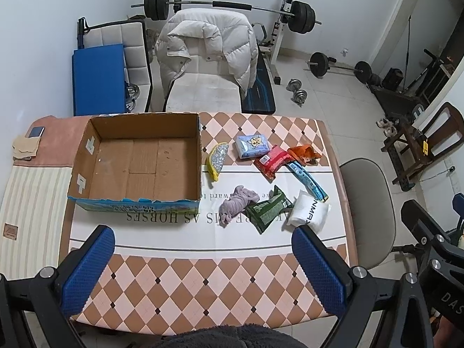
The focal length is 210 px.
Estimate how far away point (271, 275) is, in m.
0.482
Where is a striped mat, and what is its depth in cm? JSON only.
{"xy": [30, 206], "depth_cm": 52.9}
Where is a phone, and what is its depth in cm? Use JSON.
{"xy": [36, 132], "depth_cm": 66.5}
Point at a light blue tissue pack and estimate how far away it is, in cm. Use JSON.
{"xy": [252, 144], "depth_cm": 64.0}
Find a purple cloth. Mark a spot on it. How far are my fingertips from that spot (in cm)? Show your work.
Where the fingertips would meet: pixel (202, 218), depth ≈ 13.1 cm
Purple cloth: pixel (236, 204), depth ≈ 53.7 cm
Ahead = object depth - fingertip depth = 53.7 - 13.1 = 40.6 cm
Right of the fingertips ≈ 8.7 cm
Down from the fingertips ≈ 7.1 cm
Total distance = √(ahead² + right² + down²) = √(40.6² + 8.7² + 7.1²) = 42.1 cm
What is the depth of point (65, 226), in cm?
51.4
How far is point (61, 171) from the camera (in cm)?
59.7
